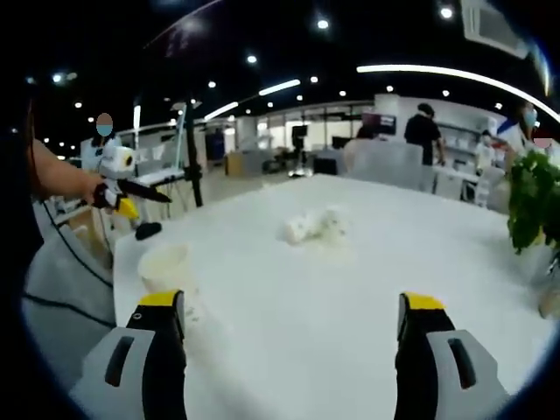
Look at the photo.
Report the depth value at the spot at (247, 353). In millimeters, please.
170 mm
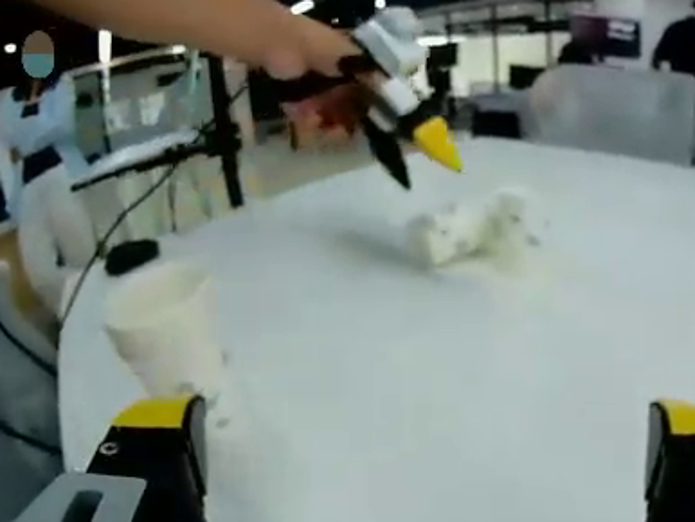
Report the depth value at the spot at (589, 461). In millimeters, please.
161 mm
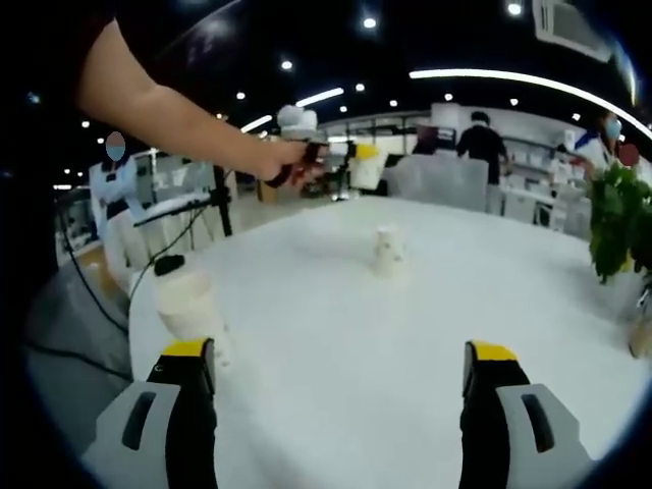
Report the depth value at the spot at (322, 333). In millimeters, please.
264 mm
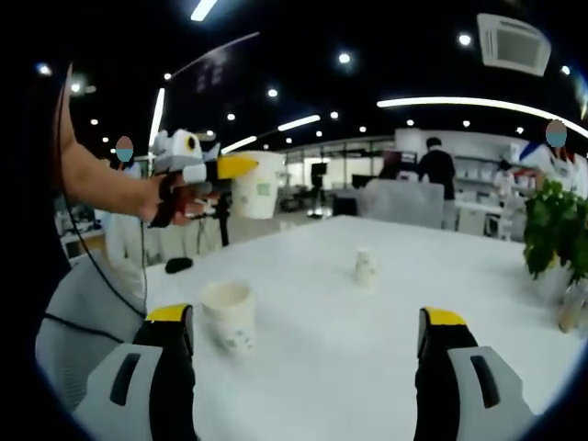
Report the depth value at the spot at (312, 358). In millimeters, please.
232 mm
